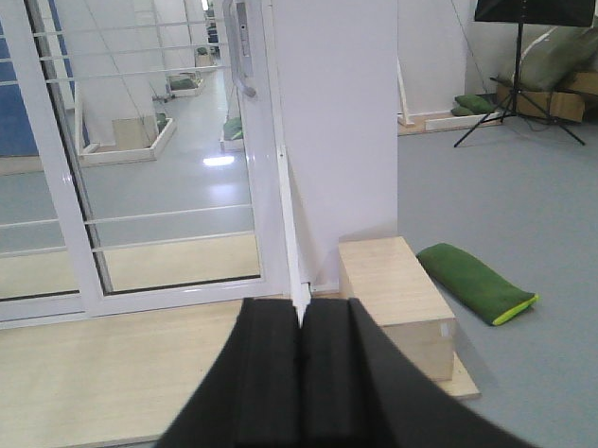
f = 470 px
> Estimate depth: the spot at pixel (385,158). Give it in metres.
About 1.59 m.
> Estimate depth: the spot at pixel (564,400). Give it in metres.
About 1.24 m.
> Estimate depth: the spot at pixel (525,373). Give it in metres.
About 1.34 m.
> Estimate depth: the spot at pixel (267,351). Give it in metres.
About 0.09 m.
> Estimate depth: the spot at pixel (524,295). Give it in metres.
About 1.58 m.
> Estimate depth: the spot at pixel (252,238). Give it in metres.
About 1.69 m.
